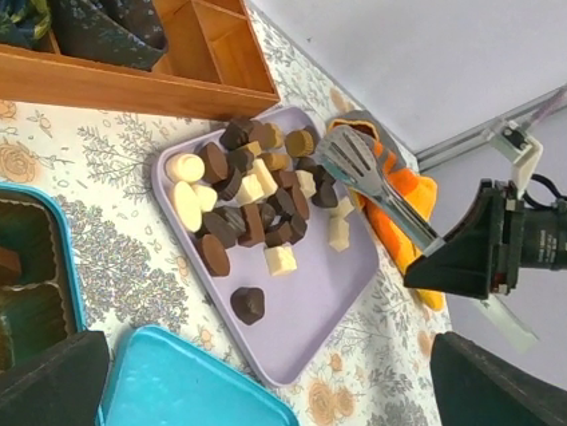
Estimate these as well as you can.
How far must the end effector move forward until its tips are level with the lilac tray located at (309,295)? Use m. No need to be exact. Answer in JSON.

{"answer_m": 0.27}

sideways offset the lilac tray vs gripper
Use m. No need to be exact. Answer in JSON. Use signs: + is left.

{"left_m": -0.03}

